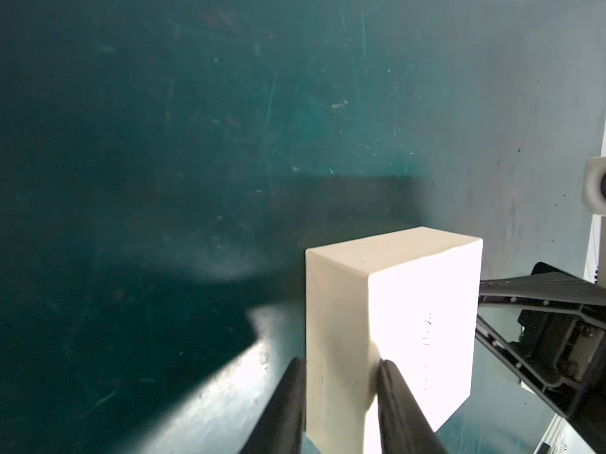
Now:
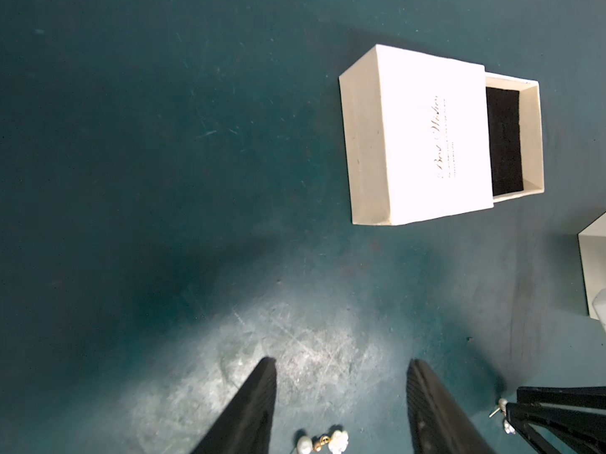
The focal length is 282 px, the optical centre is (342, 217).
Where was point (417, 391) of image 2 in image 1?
on the gripper
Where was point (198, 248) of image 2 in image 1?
out of view
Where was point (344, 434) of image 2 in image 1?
out of view
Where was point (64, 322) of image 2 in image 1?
out of view
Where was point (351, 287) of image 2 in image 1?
out of view
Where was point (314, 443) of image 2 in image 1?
out of view
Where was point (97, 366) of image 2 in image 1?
out of view
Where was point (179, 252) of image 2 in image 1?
out of view
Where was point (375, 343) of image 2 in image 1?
out of view
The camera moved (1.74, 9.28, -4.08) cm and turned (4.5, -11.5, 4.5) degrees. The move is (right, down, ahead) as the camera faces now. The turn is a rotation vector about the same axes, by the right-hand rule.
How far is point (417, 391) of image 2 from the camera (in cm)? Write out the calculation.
Same point in image 1: it moves with the camera, so can't triangulate
Depth ≈ 8.5 cm
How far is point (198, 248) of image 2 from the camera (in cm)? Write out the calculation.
Same point in image 1: out of view, so can't triangulate
Depth ≈ 12.2 cm
